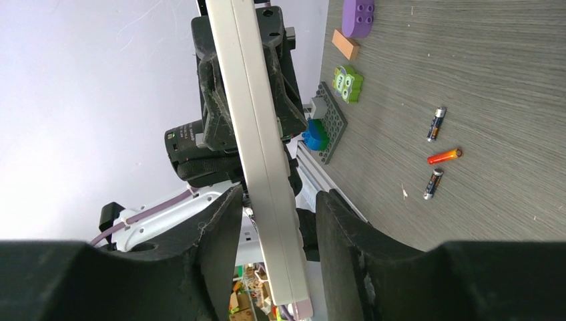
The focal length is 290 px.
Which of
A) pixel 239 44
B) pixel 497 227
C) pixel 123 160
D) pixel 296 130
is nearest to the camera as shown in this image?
pixel 239 44

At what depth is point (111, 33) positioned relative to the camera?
53.6cm

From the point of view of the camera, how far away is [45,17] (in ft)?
1.621

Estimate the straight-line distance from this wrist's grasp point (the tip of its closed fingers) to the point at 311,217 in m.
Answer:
0.381

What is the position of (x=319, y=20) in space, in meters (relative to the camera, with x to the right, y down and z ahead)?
(0.075, -0.306, 0.624)

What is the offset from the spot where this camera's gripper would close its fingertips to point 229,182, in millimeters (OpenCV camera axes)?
(-60, 7, 180)

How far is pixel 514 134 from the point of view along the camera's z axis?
0.878 ft

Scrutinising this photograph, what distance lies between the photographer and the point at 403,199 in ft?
1.377

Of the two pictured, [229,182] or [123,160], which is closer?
[229,182]

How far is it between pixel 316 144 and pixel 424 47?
0.287 m

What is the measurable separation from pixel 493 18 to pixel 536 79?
7.4 centimetres

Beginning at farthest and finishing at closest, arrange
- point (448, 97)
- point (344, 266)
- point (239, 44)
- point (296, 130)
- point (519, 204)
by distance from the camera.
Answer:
point (448, 97) > point (519, 204) > point (296, 130) > point (239, 44) > point (344, 266)

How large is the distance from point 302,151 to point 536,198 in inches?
21.50

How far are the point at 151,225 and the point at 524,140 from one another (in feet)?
1.309

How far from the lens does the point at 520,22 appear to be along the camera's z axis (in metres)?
0.254

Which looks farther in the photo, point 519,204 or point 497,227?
point 497,227

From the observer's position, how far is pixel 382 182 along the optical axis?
463 millimetres

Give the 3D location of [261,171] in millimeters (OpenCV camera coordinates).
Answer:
(-10, 4, 128)

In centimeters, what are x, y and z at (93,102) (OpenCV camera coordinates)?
(-39.0, -12.0, 58.3)

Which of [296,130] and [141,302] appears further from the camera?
[296,130]

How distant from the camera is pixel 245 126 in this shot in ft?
0.405

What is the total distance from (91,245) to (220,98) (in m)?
0.104

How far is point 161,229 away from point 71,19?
43.8cm

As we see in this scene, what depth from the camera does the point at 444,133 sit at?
1.116 feet

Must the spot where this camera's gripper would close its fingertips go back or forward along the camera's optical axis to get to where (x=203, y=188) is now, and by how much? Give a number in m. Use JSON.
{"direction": "forward", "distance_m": 0.186}

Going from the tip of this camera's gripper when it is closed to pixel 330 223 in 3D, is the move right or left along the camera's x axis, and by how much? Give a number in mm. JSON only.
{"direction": "right", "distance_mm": 18}

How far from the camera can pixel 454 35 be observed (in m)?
0.315
